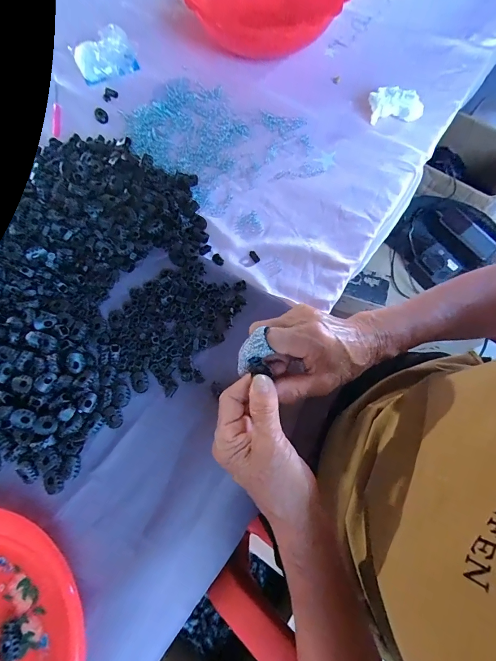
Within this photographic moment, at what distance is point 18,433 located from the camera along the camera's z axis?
326mm

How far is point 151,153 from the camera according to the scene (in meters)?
0.457

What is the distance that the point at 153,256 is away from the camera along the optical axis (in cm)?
40.3

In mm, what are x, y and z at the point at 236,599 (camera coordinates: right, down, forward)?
(-11, 258, 324)

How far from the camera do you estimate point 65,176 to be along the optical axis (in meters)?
0.404

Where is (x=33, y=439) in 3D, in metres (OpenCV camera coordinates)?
(-0.204, 0.104, 0.321)

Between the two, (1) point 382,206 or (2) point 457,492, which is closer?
(2) point 457,492

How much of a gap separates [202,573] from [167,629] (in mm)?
51

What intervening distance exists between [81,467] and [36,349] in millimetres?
128

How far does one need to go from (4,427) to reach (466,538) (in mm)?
386

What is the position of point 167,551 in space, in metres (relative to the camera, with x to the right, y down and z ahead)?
(-0.076, 0.210, 0.320)

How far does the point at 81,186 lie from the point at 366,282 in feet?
1.941

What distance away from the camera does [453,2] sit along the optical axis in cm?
54.8

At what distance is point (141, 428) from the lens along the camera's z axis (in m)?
0.340

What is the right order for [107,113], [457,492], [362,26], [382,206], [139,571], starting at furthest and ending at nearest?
[362,26] > [107,113] > [382,206] > [139,571] > [457,492]

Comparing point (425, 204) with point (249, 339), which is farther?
point (425, 204)

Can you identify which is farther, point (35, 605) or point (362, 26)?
point (362, 26)

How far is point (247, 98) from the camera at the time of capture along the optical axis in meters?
0.499

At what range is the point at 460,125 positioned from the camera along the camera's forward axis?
0.868 metres

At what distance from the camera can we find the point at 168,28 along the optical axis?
0.561m

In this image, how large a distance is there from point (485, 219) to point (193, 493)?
84.3cm

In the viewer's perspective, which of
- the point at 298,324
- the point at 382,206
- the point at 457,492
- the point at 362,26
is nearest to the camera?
the point at 457,492

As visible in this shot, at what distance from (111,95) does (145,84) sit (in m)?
0.055
